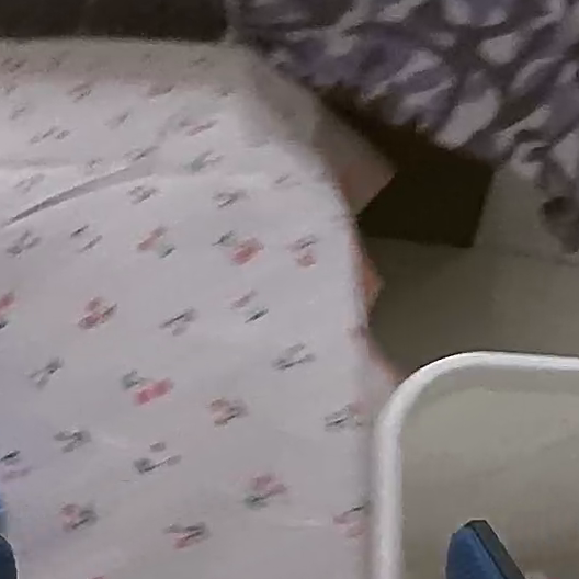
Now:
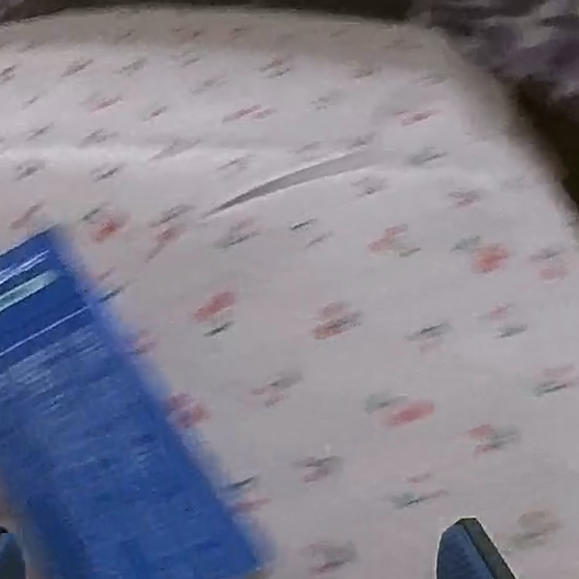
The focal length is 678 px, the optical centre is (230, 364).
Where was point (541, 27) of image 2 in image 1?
[345, 36]
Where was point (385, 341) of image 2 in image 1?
[139, 329]
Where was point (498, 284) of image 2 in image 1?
[251, 274]
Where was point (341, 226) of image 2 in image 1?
[113, 230]
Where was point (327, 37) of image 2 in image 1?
[135, 60]
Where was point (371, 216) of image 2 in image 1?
[141, 220]
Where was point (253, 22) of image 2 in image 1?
[72, 50]
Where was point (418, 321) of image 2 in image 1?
[170, 310]
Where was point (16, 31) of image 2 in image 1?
out of view
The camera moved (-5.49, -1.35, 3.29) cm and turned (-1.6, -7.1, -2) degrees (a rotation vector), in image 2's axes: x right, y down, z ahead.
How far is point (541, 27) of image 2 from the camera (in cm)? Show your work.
Match in image 1: (345, 36)
Lens distortion: too large to triangulate
Depth ~ 32.6 cm
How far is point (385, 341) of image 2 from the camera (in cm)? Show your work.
Match in image 1: (139, 329)
Lens distortion: small
Without the rotation = (139, 329) rotated by (1.6, 7.1, 2) degrees = (225, 309)
Parallax in x = 225 - 385 = -160 px
Pixels from centre = 225 - 230 = -5 px
Depth = (focal length * move right - pixels from centre * move ahead) / parallax = (678 * (-5.49) - (-5) * 3.29) / (-160) = (-3722.22 - (-16.45)) / (-160) = -3705.77 / (-160) = 23.2 cm
